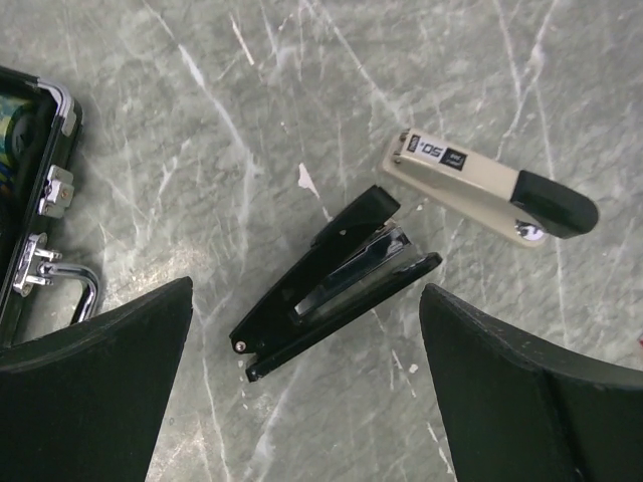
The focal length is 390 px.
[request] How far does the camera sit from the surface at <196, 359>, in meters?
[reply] approx. 0.261 meters
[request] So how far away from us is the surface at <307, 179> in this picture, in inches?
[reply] approx. 11.2 inches
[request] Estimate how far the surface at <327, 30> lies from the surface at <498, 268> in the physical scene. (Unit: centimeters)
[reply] approx. 22.8 centimeters
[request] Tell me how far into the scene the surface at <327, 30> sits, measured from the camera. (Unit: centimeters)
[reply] approx. 29.2 centimeters
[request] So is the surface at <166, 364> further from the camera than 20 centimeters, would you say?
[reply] no
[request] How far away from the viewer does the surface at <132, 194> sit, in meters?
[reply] approx. 0.257 meters
